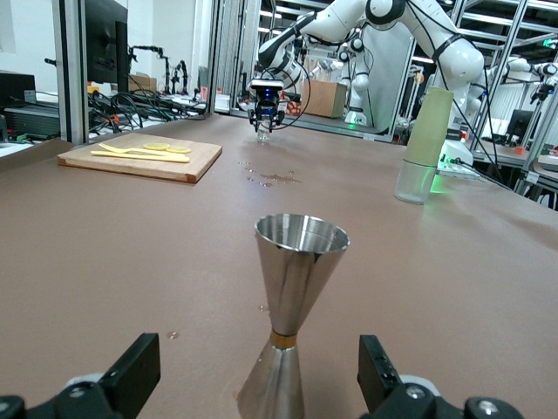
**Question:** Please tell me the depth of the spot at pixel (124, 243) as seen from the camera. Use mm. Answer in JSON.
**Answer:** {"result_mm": 367}

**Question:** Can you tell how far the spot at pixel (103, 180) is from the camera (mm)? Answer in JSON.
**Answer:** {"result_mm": 547}

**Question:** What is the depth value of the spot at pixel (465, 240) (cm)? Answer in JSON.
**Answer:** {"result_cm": 54}

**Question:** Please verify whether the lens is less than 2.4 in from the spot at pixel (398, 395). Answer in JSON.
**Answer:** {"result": false}

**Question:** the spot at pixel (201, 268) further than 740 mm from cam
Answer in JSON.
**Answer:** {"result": false}

